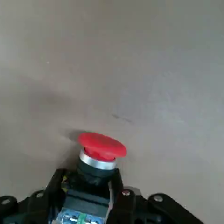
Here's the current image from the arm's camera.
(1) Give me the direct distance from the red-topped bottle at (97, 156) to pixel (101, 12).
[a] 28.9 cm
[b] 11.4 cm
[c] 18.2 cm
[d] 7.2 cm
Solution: [b] 11.4 cm
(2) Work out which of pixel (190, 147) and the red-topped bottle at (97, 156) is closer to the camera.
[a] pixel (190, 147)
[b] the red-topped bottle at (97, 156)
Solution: [b] the red-topped bottle at (97, 156)
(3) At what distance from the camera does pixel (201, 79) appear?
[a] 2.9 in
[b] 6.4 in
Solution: [b] 6.4 in
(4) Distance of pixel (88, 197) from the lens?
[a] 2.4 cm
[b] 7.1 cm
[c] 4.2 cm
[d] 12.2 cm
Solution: [d] 12.2 cm
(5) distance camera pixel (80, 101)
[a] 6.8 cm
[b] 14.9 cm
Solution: [b] 14.9 cm
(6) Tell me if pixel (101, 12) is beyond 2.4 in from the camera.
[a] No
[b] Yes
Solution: [b] Yes
